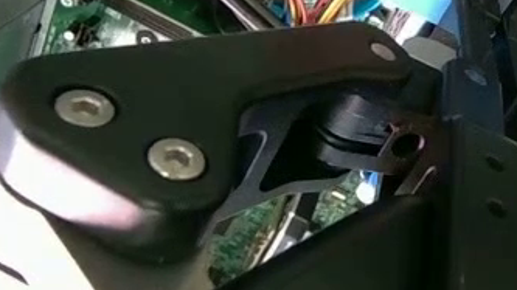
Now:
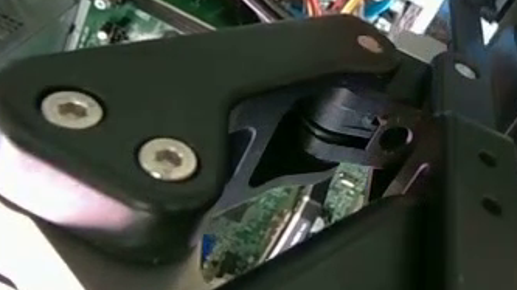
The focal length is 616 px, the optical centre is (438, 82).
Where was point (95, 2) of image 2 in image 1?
out of view
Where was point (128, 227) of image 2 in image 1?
on the gripper
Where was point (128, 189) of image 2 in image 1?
on the gripper
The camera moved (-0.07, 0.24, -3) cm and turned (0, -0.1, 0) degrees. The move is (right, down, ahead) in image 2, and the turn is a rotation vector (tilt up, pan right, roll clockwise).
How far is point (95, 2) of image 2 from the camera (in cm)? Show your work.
In image 1: out of view, so can't triangulate
Estimated depth ≈ 35.5 cm
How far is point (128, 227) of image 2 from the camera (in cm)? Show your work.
In image 1: it moves with the camera, so can't triangulate
Estimated depth ≈ 6.5 cm
